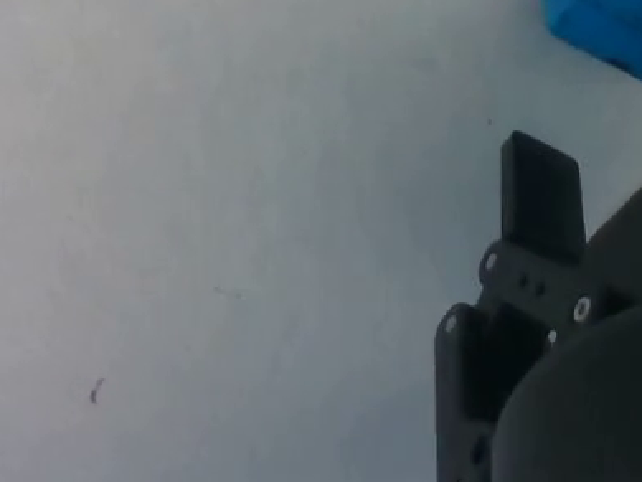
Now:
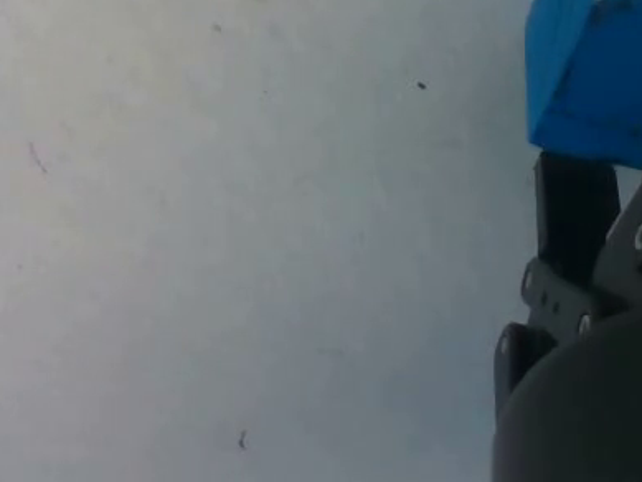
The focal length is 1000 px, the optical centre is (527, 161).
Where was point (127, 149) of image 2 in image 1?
[80, 4]
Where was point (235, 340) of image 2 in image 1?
[125, 264]
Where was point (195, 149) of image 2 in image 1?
[155, 18]
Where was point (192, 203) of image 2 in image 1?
[130, 84]
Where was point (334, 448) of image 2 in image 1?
[195, 417]
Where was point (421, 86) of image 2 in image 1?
out of view
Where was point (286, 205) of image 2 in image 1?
[233, 105]
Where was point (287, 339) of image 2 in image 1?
[185, 271]
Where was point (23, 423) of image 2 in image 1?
out of view
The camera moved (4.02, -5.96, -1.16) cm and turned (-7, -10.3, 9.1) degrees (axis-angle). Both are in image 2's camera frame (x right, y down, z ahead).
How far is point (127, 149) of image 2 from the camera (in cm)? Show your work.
In image 1: (80, 4)
Lens distortion: small
Corrected for the turn = (80, 4) rotated by (7, 10.3, -9.1) degrees = (247, -53)
Shift in y = -53 − 149 = -202 px
Pixels from centre = -53 − 161 = -214 px
Depth = (focal length × move down − pixels from centre × move ahead) / shift = (1000 × (-5.96) − (-214) × (-1.16)) / (-202) = (-5960 − 248.24) / (-202) = -6208.24 / (-202) = 30.7 cm
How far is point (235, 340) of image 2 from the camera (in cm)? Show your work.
In image 1: (125, 264)
Lens distortion: small
Corrected for the turn = (125, 264) rotated by (7, 10.3, -9.1) degrees = (334, 184)
Shift in y = 184 − 340 = -156 px
Pixels from centre = 184 − 161 = 23 px
Depth = (focal length × move down − pixels from centre × move ahead) / shift = (1000 × (-5.96) − 23 × (-1.16)) / (-156) = (-5960 − (-26.68)) / (-156) = -5933.32 / (-156) = 38.0 cm
